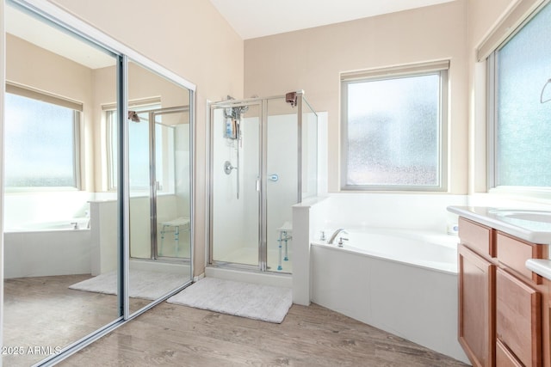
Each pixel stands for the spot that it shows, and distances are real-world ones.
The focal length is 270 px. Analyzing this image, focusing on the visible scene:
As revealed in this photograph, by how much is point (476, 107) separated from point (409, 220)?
1287 mm

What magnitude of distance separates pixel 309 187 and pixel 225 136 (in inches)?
44.3

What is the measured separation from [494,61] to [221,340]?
3242 mm

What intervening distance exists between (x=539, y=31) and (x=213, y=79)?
9.08 ft

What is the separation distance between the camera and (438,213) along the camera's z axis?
9.42 ft

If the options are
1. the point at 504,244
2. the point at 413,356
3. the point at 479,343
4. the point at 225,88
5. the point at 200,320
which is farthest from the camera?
the point at 225,88

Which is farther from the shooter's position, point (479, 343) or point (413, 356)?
point (413, 356)

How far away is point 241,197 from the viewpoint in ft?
10.2

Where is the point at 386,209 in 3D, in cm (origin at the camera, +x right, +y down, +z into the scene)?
(125, 29, 304)

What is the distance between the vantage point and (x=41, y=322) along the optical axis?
1.47m

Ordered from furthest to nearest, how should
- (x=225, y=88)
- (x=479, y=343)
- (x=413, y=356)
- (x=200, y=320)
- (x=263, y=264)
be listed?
(x=225, y=88) → (x=263, y=264) → (x=200, y=320) → (x=413, y=356) → (x=479, y=343)

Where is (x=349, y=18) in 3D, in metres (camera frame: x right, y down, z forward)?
(0.86, -1.92, 3.14)

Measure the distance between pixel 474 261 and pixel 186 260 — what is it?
7.62 ft

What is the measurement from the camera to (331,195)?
3234mm

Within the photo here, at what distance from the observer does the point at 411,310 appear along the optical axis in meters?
1.75

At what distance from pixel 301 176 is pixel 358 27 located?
194cm

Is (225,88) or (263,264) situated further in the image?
(225,88)

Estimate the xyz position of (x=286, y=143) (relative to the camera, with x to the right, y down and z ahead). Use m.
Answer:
(0.11, -0.42, 2.83)

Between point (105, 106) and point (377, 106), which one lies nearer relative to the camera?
point (105, 106)

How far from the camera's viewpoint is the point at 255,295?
239 cm

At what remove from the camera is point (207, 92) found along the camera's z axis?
9.53 feet

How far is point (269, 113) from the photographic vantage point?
2857 millimetres

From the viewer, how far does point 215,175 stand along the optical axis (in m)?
2.99
